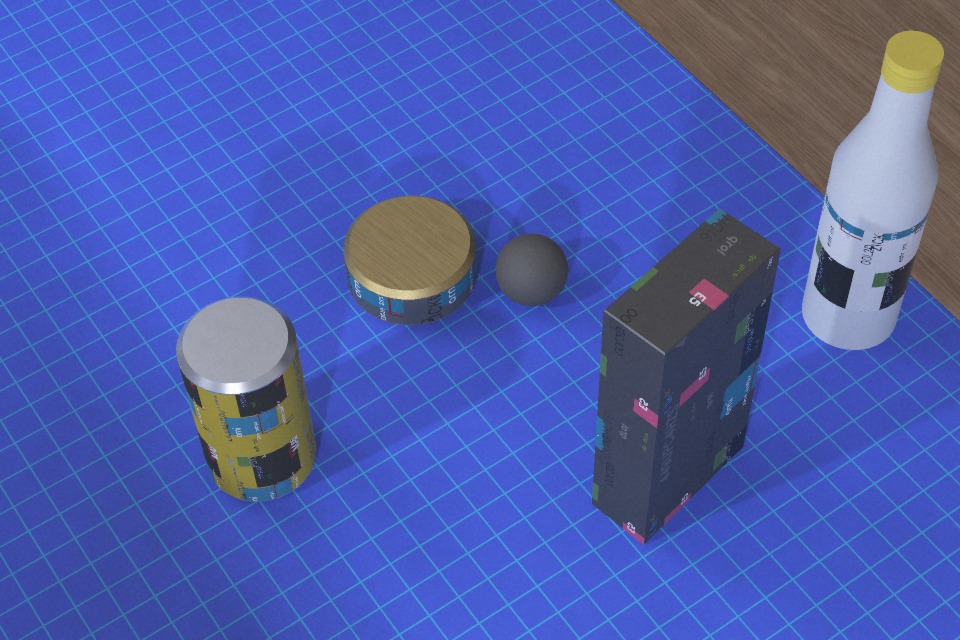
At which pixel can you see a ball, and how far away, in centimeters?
(531, 270), 107.3 centimeters

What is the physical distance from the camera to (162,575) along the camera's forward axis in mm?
998

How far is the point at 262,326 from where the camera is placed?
3.120 feet

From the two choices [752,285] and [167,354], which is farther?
[167,354]

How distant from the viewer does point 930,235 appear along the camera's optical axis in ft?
6.74

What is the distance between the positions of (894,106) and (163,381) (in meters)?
0.47

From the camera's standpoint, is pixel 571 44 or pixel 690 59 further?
pixel 690 59

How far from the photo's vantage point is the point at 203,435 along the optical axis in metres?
0.98

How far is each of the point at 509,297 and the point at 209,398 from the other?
0.23 metres

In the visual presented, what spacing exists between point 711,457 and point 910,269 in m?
0.17

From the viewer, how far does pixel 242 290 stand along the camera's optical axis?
3.676ft

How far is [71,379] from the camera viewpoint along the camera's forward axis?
108.1cm

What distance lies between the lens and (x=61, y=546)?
1.01 metres

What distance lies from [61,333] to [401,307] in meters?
0.22

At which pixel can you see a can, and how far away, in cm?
(411, 260), 108.8 cm

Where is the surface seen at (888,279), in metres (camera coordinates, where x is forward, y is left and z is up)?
(1.026, -0.243, 0.024)

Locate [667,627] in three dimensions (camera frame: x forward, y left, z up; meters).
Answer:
(0.972, -0.105, -0.173)

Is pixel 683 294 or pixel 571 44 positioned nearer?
pixel 683 294

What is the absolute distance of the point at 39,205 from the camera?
1167mm
